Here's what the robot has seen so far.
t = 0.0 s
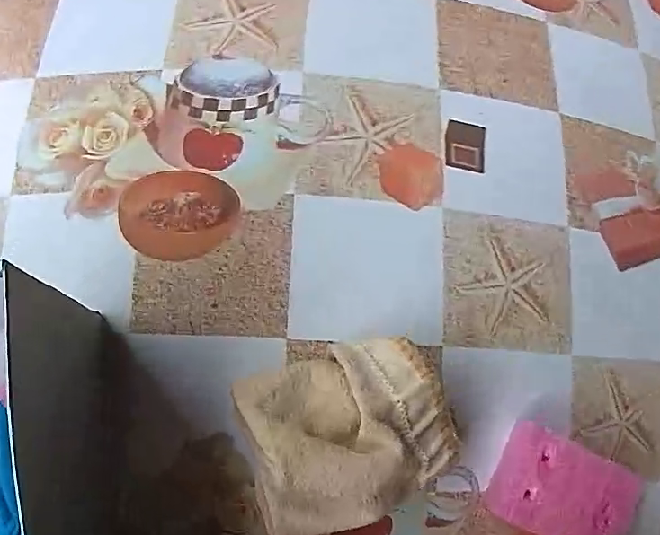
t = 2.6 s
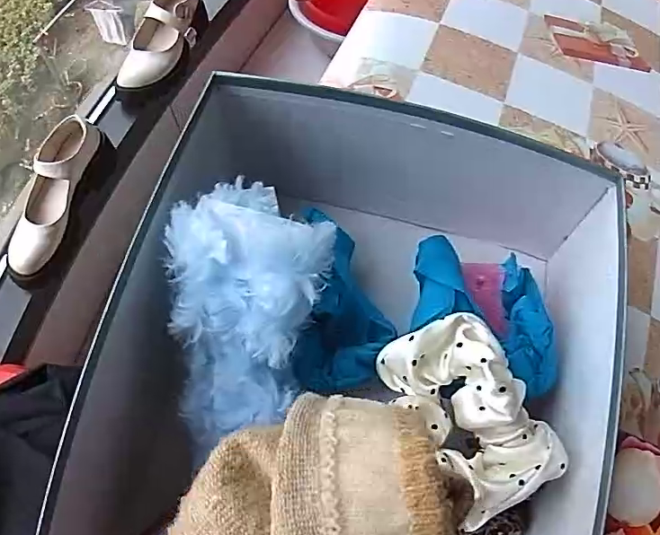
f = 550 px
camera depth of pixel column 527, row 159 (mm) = 252
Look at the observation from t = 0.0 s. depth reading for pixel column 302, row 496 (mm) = 167
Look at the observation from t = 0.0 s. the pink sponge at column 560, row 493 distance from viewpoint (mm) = 200
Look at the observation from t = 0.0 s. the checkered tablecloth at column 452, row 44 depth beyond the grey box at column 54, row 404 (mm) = 118
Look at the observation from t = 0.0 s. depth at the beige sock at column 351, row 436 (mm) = 176
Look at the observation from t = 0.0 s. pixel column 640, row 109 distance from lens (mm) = 273
